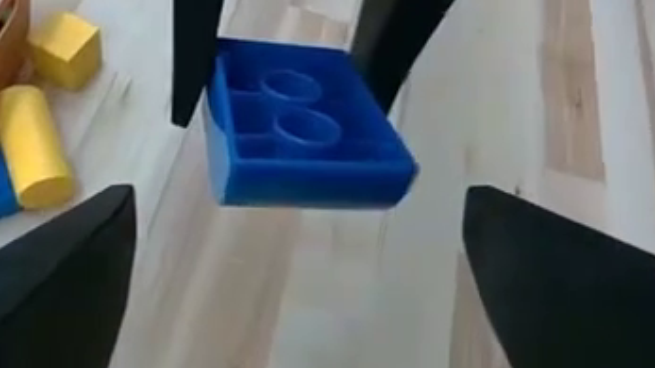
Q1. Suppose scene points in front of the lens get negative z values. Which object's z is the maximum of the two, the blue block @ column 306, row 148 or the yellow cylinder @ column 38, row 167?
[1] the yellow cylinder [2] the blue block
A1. 2

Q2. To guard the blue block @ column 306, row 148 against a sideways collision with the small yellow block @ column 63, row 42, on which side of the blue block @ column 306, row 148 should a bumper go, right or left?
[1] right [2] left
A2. 2

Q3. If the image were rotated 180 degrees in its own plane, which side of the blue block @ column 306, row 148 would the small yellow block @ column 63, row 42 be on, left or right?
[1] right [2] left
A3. 1

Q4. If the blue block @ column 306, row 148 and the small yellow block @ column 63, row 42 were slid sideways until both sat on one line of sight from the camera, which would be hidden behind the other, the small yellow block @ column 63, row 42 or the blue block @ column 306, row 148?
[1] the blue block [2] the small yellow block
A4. 2

